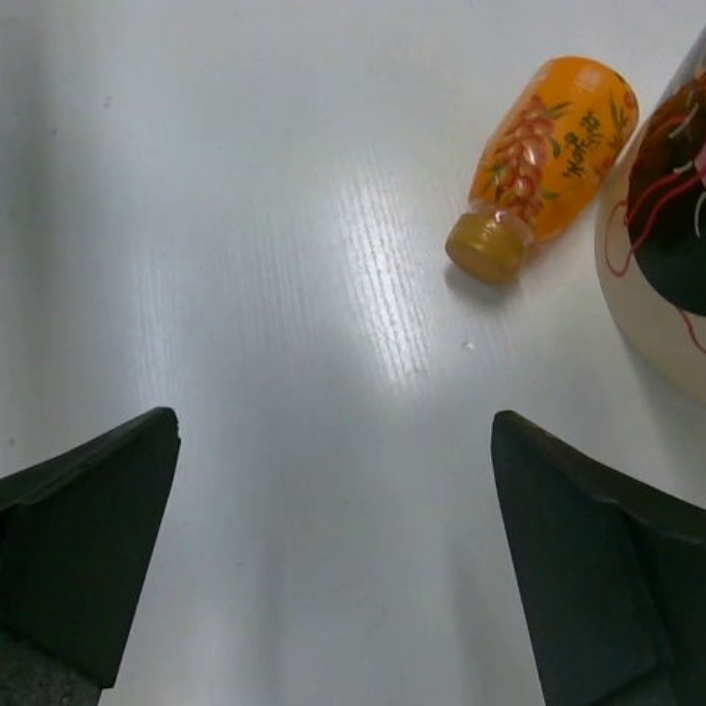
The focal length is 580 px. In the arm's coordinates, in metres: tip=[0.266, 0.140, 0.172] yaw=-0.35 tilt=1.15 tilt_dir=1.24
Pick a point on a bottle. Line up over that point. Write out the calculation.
Bottle: at (544, 162)
Where the gripper would land: (362, 469)
Offset right in the image ≈ 0.092 m
Offset up in the image ≈ 0.142 m
Image right, in the arm's axes = (cos(yaw), sin(yaw)) = (cos(-0.35), sin(-0.35)) = (0.939, -0.343)
Image up, in the arm's axes = (-sin(yaw), cos(yaw)) = (0.343, 0.939)
Move = offset right × image right + offset up × image up = 0.092 × (0.939, -0.343) + 0.142 × (0.343, 0.939) = (0.135, 0.102) m
Goal = tip + move = (0.266, 0.140) + (0.135, 0.102) = (0.401, 0.242) m
Distance to move = √(0.135² + 0.102²) = 0.169 m
Lined up already (within 0.02 m)? 0.169 ≥ 0.02, so no
